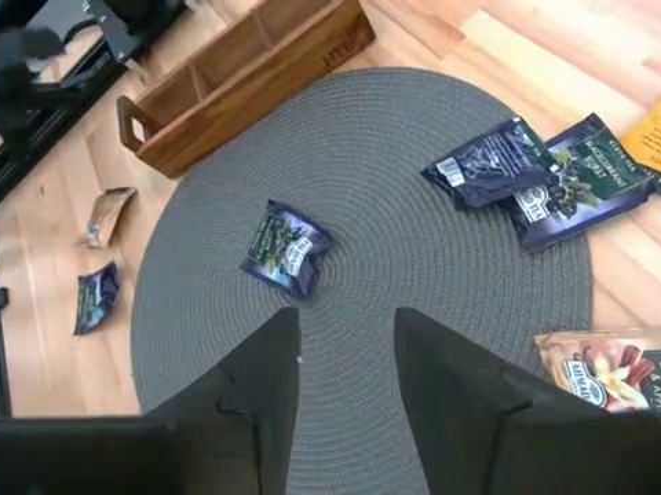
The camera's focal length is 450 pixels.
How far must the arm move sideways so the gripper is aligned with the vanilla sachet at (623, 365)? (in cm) right: 15.4 centimeters
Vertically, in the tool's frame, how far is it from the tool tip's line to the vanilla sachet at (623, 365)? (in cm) down: 8.2 centimeters
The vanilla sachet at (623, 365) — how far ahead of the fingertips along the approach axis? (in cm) 10.0 centimeters
